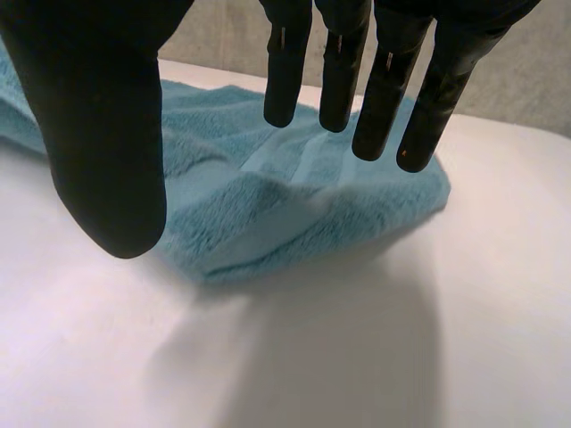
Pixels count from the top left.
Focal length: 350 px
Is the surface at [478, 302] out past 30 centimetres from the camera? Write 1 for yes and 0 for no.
0
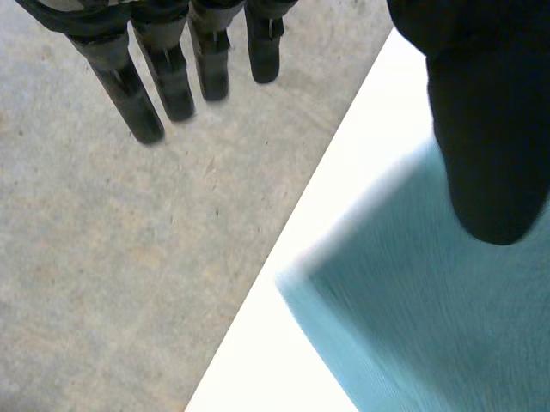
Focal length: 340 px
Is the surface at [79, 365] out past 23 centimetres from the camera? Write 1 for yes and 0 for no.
1
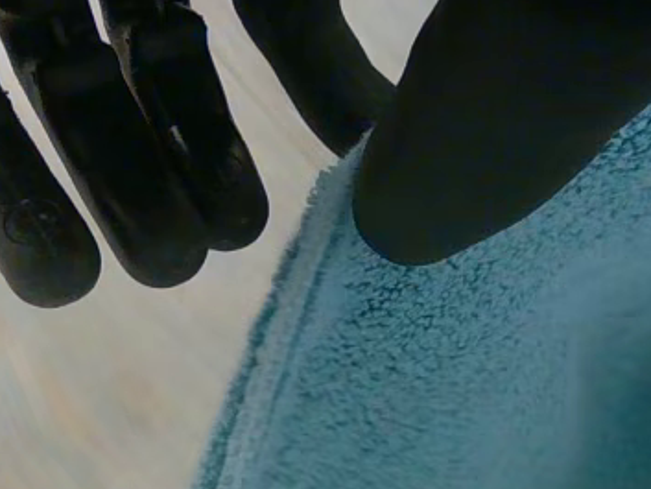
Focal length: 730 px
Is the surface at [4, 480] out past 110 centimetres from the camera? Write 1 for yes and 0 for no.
0
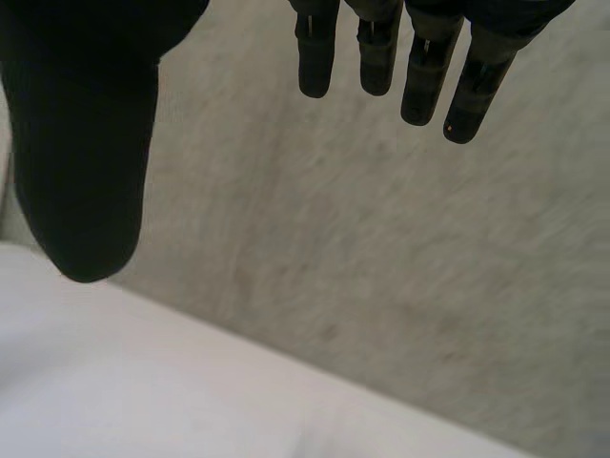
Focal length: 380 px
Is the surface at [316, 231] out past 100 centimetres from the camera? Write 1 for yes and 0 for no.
0
